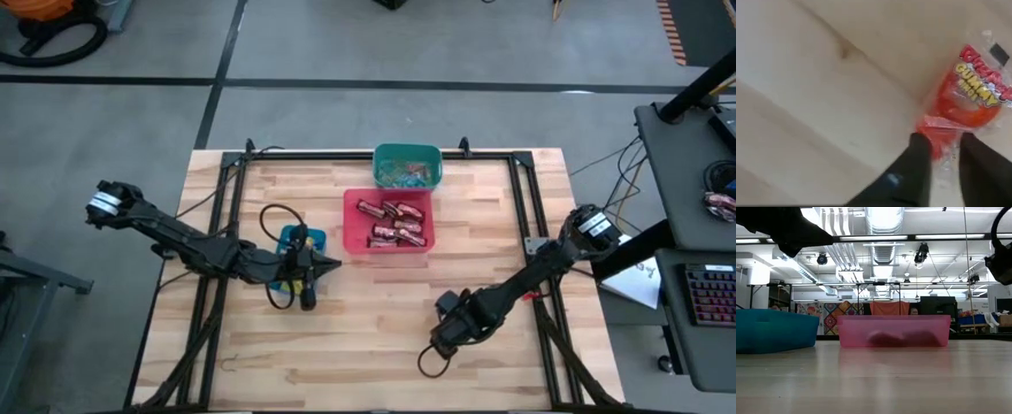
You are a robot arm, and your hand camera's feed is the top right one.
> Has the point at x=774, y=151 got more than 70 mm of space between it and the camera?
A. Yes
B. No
A. Yes
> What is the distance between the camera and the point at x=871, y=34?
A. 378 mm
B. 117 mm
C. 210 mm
B. 117 mm
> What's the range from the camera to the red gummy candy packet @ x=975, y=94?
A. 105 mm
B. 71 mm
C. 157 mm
A. 105 mm
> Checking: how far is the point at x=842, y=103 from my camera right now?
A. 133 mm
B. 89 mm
A. 133 mm
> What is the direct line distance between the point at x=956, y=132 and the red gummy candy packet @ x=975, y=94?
18 mm.
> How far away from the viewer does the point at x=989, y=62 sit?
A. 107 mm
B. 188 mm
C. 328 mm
A. 107 mm
